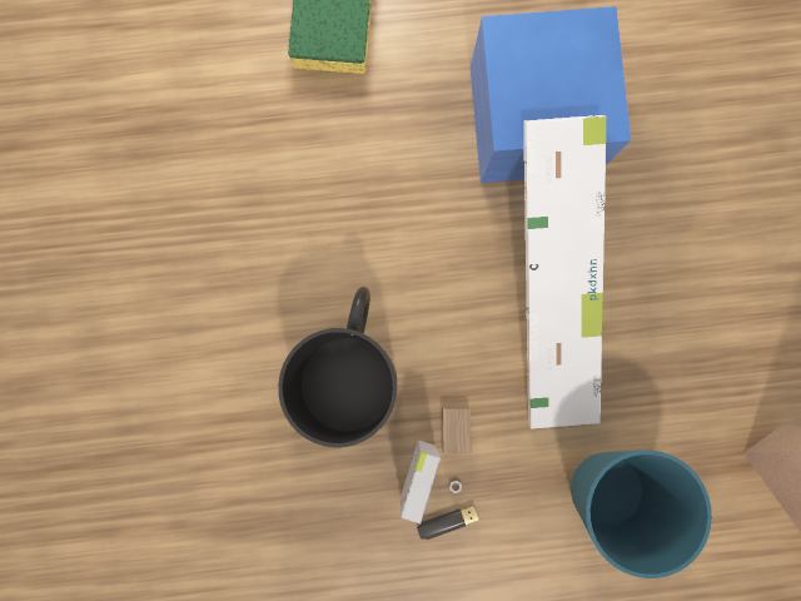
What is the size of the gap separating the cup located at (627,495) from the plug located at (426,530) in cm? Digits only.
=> 7.9
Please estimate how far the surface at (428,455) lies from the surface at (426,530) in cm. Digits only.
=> 10.7
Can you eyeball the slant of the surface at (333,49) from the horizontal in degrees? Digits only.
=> 0
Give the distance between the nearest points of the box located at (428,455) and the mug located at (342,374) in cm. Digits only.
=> 3.3
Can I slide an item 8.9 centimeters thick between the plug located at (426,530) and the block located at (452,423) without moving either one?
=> no
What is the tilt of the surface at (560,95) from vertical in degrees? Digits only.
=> 90
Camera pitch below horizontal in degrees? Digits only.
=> 85
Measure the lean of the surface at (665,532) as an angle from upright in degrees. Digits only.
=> 7
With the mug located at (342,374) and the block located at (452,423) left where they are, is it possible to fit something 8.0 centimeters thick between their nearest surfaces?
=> no
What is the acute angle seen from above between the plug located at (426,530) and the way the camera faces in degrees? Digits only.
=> 71
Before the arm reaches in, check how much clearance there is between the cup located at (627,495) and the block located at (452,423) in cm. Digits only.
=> 8.7
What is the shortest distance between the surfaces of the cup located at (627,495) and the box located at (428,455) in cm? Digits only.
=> 10.6
